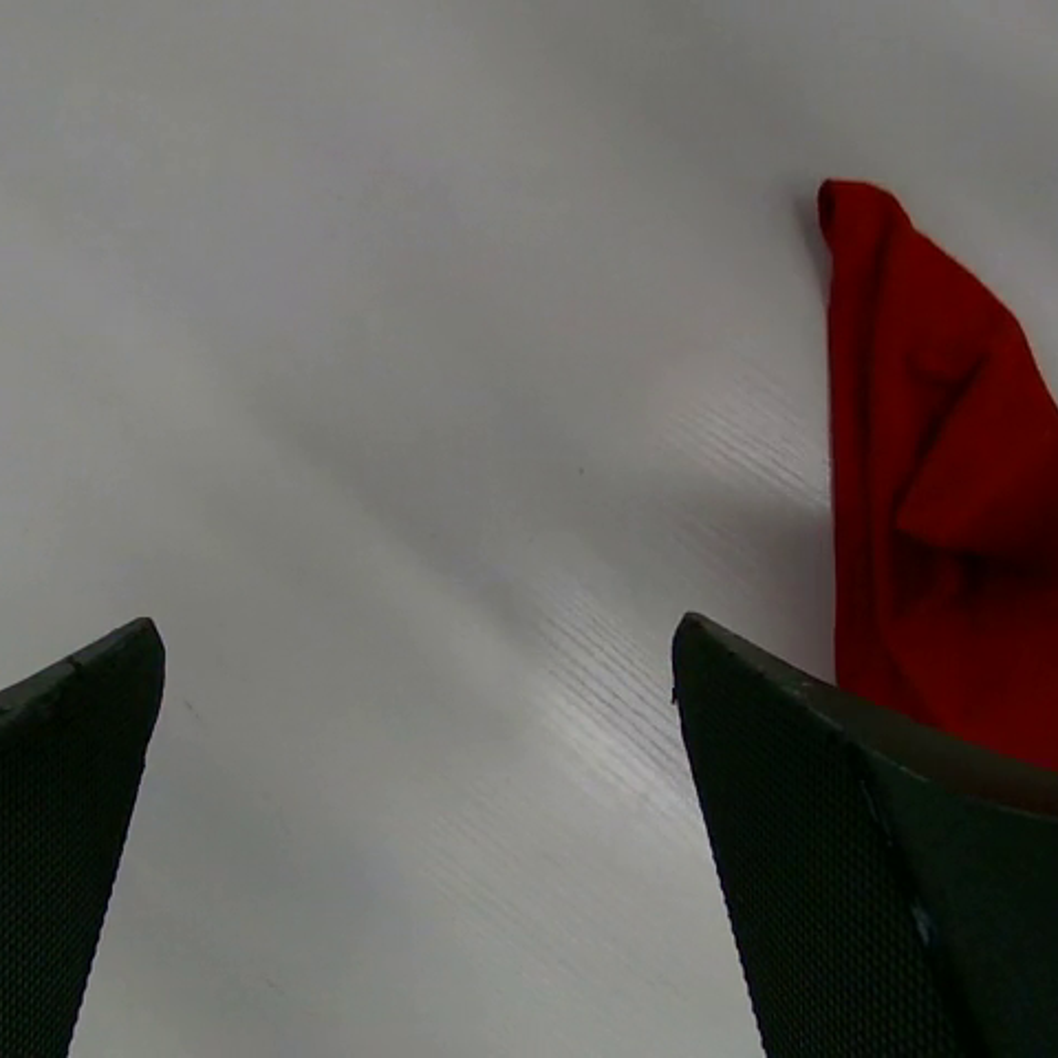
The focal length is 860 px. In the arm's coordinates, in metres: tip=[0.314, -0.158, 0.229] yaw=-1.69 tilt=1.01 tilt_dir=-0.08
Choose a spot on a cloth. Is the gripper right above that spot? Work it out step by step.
Cloth: pixel (977, 497)
Where the gripper would land: (454, 642)
Offset right in the picture: about 0.210 m
Offset up in the picture: about 0.054 m
Picture right, in the arm's axes = (cos(yaw), sin(yaw)) = (cos(-1.69), sin(-1.69)) = (-0.119, -0.993)
Picture up, in the arm's axes = (-sin(yaw), cos(yaw)) = (0.993, -0.119)
Move = offset right * picture right + offset up * picture up = 0.210 * (-0.119, -0.993) + 0.054 * (0.993, -0.119) = (0.029, -0.215) m
Target = tip + move = (0.314, -0.158) + (0.029, -0.215) = (0.343, -0.373) m
Distance to move = sqrt(0.029^2 + (-0.215)^2) = 0.217 m
Lined up (within 0.02 m)? 0.217 >= 0.02, so no
